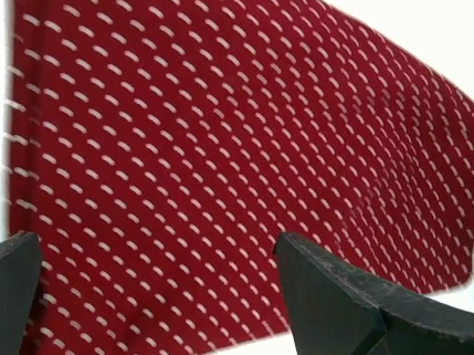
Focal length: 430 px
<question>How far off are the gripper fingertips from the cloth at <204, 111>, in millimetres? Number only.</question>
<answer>138</answer>
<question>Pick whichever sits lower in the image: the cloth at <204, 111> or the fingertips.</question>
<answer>the fingertips</answer>
